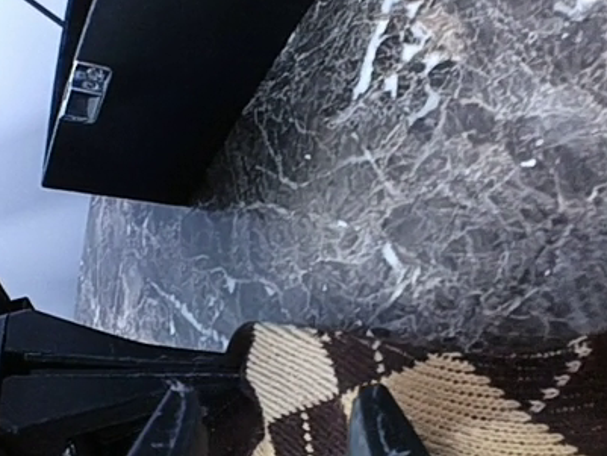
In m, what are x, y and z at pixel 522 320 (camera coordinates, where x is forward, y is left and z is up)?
(0.099, -0.045, -0.019)

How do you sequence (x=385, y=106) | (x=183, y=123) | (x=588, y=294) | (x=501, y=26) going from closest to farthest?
1. (x=588, y=294)
2. (x=501, y=26)
3. (x=385, y=106)
4. (x=183, y=123)

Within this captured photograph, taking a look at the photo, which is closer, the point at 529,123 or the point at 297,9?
the point at 529,123

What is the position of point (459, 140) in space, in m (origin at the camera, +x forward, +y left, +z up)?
(0.119, -0.037, 0.021)

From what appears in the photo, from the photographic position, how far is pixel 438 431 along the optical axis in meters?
0.084

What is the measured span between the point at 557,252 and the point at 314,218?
8.6 centimetres

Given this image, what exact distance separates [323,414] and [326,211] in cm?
6.7

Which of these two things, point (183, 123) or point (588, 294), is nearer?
point (588, 294)

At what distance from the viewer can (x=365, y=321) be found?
14.0 centimetres

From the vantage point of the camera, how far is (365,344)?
118 millimetres

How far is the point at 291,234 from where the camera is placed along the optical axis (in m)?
0.178

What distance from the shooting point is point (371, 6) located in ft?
0.503

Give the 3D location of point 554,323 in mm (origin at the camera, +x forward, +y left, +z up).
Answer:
(93, -49, -19)

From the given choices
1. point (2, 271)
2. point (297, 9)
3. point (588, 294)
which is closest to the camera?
point (588, 294)

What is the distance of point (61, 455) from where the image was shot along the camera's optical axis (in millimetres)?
140

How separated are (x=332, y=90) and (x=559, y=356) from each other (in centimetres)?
11.5

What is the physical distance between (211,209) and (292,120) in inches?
2.83

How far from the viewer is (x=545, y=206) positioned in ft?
0.321

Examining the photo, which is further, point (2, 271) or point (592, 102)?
point (2, 271)

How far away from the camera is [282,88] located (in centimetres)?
19.5

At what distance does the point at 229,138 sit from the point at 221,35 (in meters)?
0.055

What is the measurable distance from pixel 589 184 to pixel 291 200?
10.8 cm

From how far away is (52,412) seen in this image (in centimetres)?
13.1
